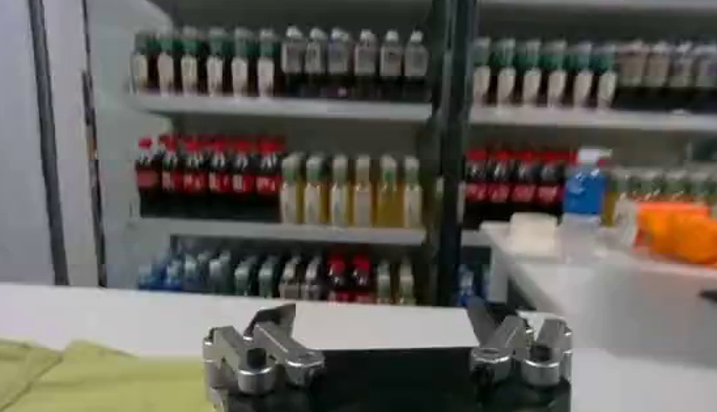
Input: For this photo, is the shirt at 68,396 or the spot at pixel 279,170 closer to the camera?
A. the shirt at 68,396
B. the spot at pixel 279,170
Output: A
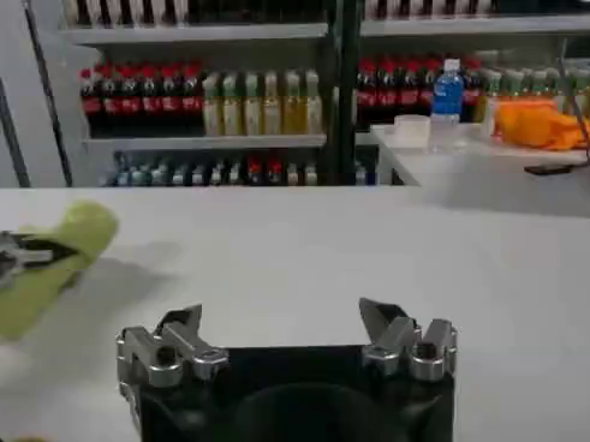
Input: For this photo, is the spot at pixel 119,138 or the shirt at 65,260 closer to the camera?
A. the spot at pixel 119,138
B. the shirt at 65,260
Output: B
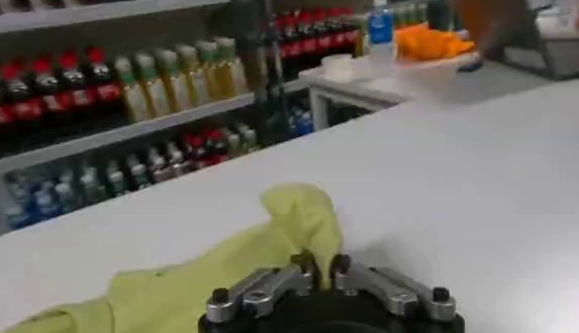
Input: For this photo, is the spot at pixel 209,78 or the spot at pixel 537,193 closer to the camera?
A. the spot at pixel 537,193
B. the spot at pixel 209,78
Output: A
